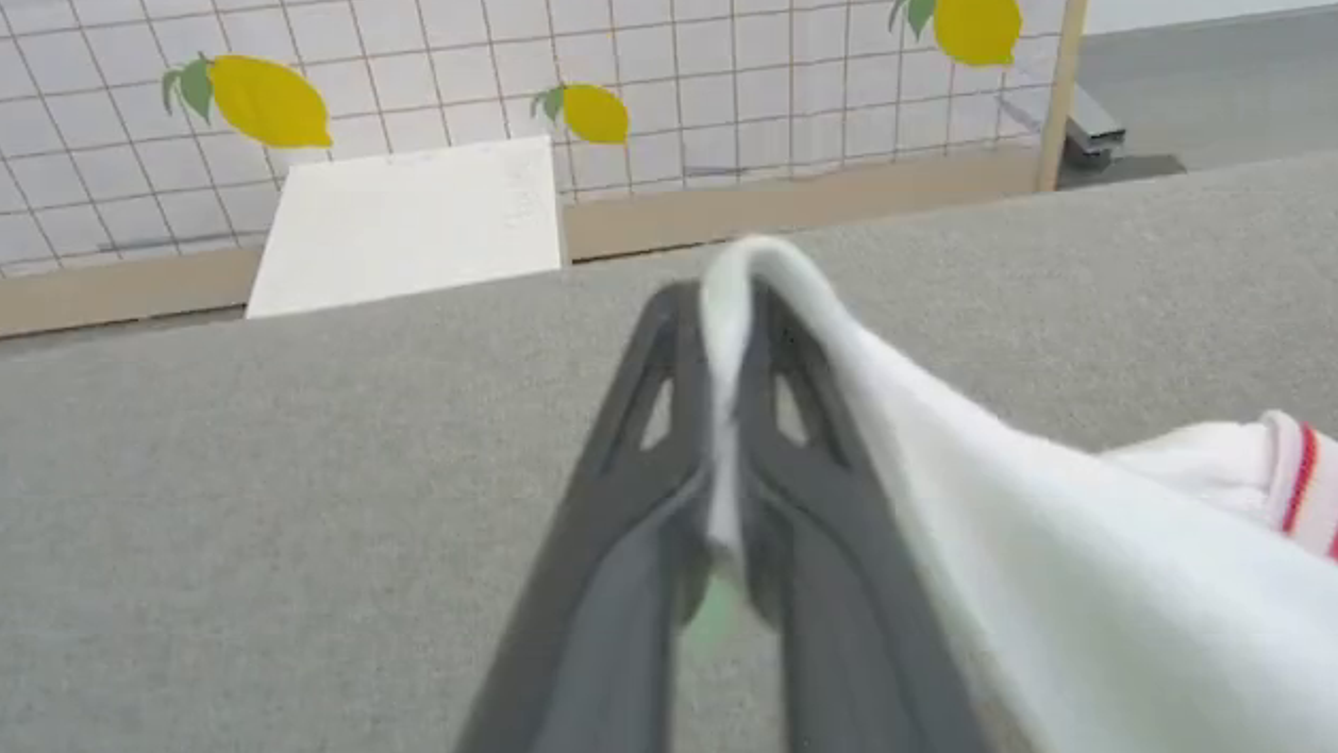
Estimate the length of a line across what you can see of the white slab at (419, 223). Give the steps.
Real size: about 21.9 cm
Endpoints: (268, 242), (557, 206)
Apparent size = sqrt((557 - 268)^2 + (242 - 206)^2) = 291 px
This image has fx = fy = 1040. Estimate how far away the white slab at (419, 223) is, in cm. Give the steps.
Distance from the camera = focal length * real size / apparent size = 1040 * 21.9 / 291 = 78.3 cm
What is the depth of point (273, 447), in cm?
31.8
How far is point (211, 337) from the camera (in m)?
0.37
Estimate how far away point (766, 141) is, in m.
0.91
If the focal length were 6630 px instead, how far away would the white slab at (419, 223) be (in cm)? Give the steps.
Distance from the camera = focal length * real size / apparent size = 6630 * 21.9 / 291 = 499.0 cm
